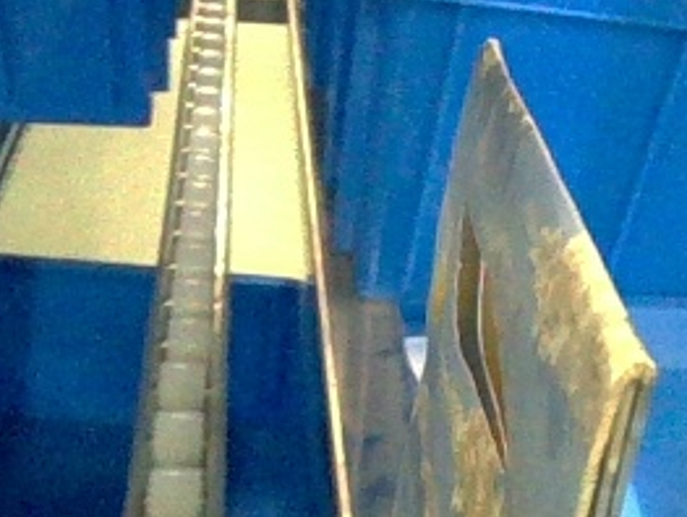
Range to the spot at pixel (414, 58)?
17.6 in

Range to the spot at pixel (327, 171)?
23.7 in

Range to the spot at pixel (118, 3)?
26.6 in

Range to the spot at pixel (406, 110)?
18.1 in

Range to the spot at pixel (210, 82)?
32.4 in

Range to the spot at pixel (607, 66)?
17.9 in

